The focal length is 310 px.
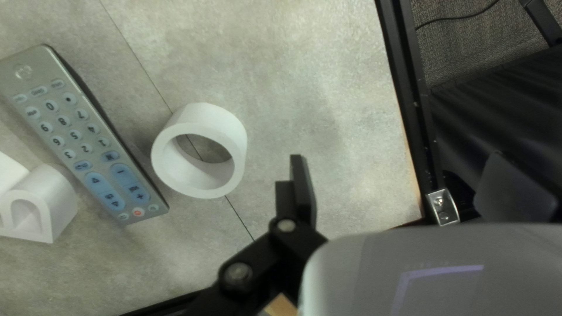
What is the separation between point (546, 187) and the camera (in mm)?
120

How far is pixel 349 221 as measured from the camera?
0.309m

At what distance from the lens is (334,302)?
70 mm

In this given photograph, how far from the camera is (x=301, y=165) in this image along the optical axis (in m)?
0.138

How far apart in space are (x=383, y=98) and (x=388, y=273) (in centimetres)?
19.7

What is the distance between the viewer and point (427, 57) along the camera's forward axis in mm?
1074

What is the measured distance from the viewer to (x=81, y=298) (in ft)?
1.155

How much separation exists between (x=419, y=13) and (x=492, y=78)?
31.4cm

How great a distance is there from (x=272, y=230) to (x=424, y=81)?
0.197 m

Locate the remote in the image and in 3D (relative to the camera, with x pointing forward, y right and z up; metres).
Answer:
[82, 134], at (0.226, -0.141, 0.020)

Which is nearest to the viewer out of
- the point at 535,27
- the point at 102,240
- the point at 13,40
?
the point at 13,40

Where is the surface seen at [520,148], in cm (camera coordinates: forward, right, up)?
(69.3, 53.1, 3.1)

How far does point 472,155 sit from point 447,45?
505 mm

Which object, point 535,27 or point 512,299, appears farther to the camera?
point 535,27

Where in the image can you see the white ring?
(199, 149)

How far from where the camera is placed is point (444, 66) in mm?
1090

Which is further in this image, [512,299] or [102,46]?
[102,46]

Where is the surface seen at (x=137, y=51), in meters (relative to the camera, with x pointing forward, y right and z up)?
(0.223, -0.100, 0.079)

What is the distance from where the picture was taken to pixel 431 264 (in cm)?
7.6
